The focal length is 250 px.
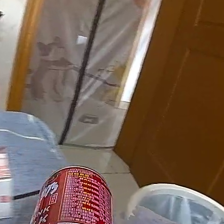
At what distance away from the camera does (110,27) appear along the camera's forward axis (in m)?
1.404

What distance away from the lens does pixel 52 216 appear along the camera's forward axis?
11.0 centimetres

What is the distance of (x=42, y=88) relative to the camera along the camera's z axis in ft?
4.395

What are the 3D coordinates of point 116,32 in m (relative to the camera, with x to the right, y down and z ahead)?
(0.037, -0.477, 1.434)

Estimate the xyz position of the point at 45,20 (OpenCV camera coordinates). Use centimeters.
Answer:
(-31.2, -48.6, 119.5)

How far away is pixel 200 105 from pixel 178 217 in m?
0.742

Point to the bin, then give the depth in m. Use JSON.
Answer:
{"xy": [192, 192], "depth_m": 0.424}

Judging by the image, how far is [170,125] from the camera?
1256 millimetres

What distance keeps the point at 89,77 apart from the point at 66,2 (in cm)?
46.5

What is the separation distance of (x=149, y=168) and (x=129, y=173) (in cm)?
20.4

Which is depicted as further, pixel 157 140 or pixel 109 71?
pixel 109 71

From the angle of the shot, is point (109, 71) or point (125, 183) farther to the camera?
point (109, 71)

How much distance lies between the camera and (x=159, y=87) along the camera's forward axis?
1.417 metres

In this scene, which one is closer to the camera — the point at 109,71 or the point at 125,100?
the point at 109,71

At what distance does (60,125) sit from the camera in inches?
58.90

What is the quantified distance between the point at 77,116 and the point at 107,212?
1417 mm

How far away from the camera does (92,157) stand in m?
1.551

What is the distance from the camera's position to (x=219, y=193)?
33.12 inches
